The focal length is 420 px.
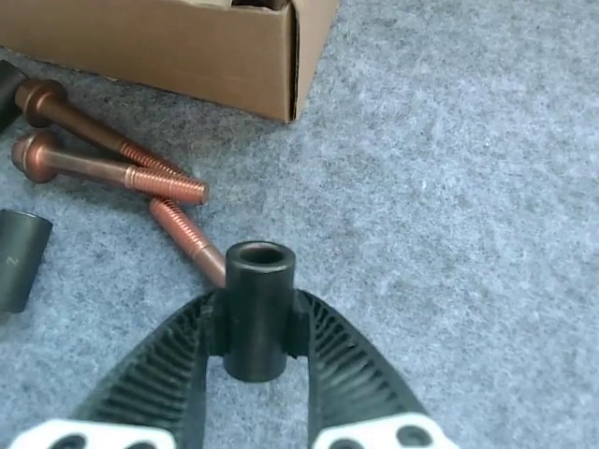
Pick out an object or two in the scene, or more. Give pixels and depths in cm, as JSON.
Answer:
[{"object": "held sleeve", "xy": [255, 309], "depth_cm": 11.1}]

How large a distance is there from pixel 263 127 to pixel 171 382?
0.113m

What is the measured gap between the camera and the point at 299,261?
6.24 inches

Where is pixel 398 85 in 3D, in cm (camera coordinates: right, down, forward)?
(4.4, -5.6, 18.2)

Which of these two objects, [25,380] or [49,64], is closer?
[25,380]

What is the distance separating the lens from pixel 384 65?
0.607 feet

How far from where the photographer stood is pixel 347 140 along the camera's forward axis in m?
0.174

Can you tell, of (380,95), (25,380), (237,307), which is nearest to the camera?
(237,307)

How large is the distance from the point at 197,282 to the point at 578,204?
15.0cm

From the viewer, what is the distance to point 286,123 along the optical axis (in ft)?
0.578

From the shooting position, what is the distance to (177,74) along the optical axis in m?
0.161

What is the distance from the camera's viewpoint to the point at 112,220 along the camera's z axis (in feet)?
0.535

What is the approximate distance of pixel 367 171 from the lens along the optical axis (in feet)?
0.556

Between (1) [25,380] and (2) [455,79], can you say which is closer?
(1) [25,380]

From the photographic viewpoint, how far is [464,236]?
0.532ft

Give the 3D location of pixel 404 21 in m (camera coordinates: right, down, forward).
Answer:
(0.050, -0.088, 0.193)

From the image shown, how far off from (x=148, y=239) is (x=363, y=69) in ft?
0.374

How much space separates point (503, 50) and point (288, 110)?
101 millimetres
